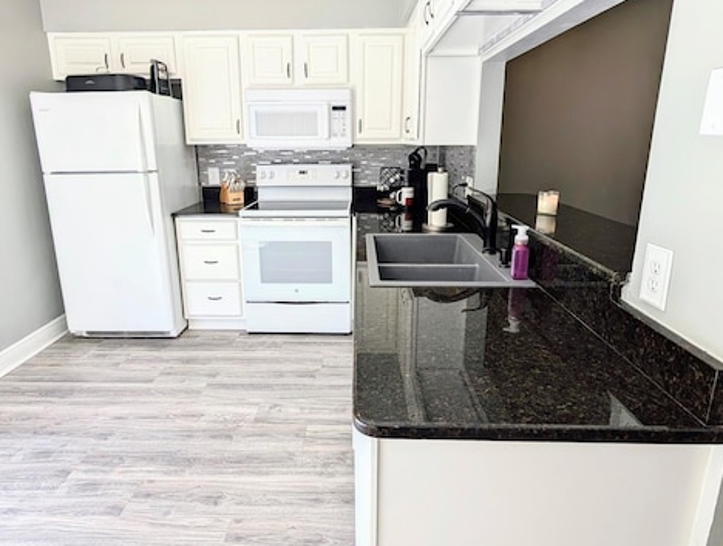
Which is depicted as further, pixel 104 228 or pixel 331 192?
pixel 331 192

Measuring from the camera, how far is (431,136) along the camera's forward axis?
2.68 meters

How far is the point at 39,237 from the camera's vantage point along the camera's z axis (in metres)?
2.92

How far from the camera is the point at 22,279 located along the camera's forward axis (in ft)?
9.16

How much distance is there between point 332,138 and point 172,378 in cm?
186

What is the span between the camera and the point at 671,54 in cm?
86

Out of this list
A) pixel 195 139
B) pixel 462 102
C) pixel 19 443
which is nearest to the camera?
pixel 19 443

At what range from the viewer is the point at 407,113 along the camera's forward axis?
2.99 m

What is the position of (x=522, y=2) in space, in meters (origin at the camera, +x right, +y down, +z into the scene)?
(0.51, -0.86, 1.37)

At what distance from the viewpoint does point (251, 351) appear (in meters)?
2.94

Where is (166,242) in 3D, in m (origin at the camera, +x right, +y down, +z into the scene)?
(-1.32, -0.22, 2.91)

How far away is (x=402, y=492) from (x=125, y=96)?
2.68 m

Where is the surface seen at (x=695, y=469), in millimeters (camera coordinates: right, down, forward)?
(603, 352, 852)

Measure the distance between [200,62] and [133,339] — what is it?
200 centimetres

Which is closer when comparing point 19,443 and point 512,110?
point 19,443

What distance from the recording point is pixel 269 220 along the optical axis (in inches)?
116

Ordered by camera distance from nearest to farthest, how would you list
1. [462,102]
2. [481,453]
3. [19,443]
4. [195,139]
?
[481,453] → [19,443] → [462,102] → [195,139]

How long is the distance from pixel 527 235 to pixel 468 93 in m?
1.31

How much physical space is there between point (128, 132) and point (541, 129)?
8.18 ft

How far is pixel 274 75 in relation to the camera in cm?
297

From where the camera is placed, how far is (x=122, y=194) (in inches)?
107

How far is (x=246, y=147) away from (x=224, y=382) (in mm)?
1817

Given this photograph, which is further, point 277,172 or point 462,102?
point 277,172
